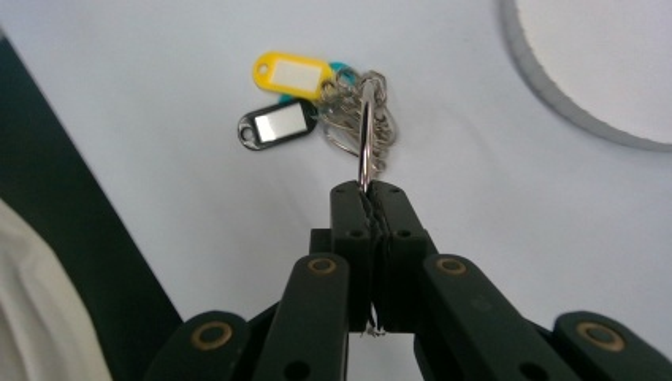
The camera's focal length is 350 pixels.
Q: How wide should I open the fingers to get around the yellow tag at (290, 75), in centimeters?
A: 2.1
Q: How far back from the lens is the yellow tag at (290, 75), in centimeters?
A: 19.0
Q: Length of the yellow tag at (290, 75), in centimeters?
A: 4.0
